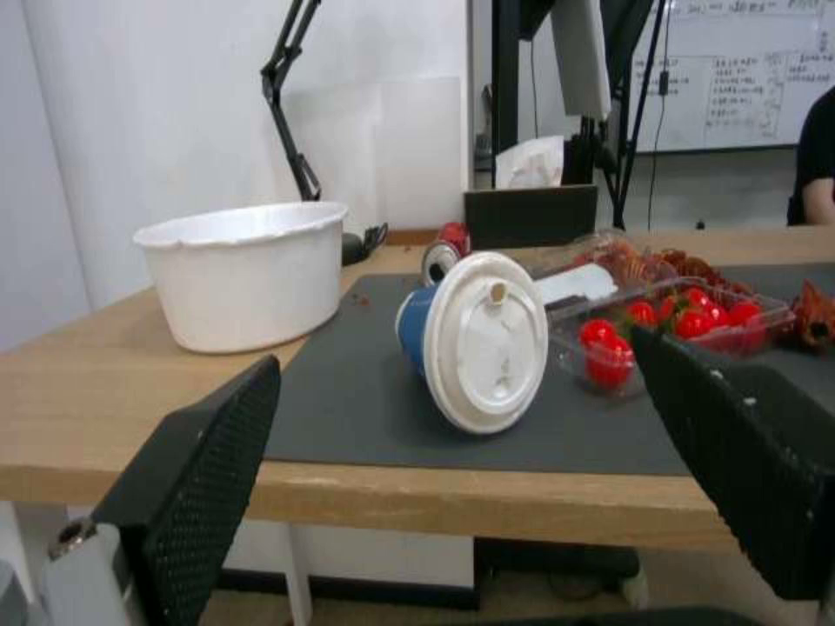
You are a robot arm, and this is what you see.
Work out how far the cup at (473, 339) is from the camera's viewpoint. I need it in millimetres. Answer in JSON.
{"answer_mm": 260}
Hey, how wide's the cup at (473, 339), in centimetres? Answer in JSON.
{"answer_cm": 8.6}
